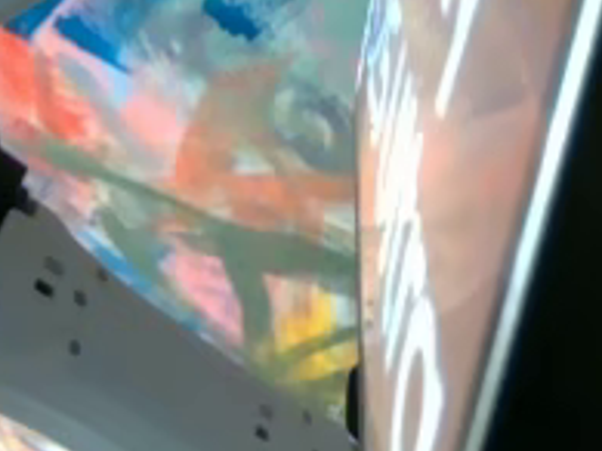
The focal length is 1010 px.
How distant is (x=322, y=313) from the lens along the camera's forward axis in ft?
4.225

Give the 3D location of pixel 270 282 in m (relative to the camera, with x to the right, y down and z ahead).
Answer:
(-0.036, 0.070, 1.256)

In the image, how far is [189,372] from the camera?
0.385 meters

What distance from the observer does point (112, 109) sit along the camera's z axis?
42.38 inches

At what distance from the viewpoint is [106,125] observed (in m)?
1.094

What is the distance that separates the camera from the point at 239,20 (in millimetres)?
952

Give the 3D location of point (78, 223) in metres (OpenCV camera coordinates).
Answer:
(-0.265, -0.003, 1.227)

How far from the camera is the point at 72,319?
1.168 feet

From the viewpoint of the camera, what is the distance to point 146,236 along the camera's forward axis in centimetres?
122.4

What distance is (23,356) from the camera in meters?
0.344

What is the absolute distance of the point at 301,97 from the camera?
1.013 metres
